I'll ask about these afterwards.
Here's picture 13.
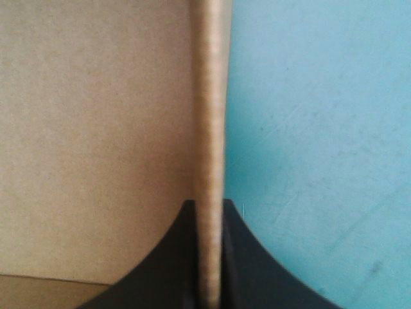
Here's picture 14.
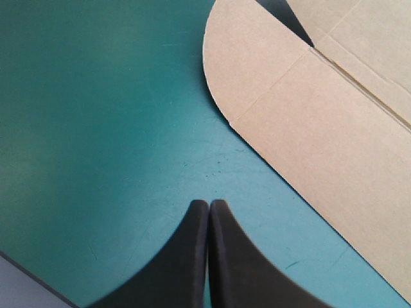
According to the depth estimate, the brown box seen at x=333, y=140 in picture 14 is 271 mm from the camera.
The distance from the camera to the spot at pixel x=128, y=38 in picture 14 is 302 mm.
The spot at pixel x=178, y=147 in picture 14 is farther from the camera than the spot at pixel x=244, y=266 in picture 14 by 189 mm.
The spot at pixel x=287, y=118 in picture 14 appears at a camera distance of 277 mm.
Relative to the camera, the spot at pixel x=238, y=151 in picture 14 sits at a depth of 266 mm.
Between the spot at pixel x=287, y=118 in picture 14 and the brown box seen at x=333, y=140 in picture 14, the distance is 43 mm.
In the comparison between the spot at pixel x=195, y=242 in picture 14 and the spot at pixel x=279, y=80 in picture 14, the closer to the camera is the spot at pixel x=195, y=242 in picture 14.
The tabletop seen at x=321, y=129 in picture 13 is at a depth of 202 mm.
